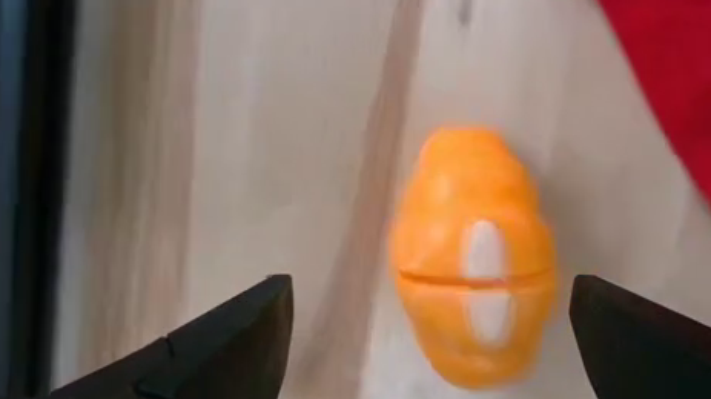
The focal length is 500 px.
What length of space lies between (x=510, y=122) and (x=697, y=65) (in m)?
0.051

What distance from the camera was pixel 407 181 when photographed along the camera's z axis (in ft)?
0.482

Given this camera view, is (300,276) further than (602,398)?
Yes

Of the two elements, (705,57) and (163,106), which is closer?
(705,57)

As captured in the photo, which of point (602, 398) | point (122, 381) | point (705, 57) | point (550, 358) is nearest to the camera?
point (122, 381)

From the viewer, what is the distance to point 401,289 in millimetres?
126

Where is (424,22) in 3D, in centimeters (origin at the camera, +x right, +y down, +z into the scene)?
(2.0, -5.0, 14.2)

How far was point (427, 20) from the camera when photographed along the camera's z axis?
0.142 metres

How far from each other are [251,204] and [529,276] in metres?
0.082

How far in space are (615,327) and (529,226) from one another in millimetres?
36

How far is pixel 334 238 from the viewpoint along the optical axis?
15.1 centimetres

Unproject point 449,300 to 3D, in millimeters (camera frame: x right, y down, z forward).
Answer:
(22, 24, 116)

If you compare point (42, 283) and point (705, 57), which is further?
point (42, 283)

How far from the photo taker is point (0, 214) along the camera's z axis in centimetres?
14.4

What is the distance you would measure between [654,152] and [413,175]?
73mm

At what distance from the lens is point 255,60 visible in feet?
0.481

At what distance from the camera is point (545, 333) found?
149mm

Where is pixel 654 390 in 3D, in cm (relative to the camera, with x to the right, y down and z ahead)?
(4.8, 3.1, 7.4)

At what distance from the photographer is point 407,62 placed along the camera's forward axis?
143 millimetres

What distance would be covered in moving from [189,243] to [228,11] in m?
0.068

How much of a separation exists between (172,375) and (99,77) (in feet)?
0.378

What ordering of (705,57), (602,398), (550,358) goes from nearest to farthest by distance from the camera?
(602,398), (705,57), (550,358)

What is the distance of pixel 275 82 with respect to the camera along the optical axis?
0.482 feet
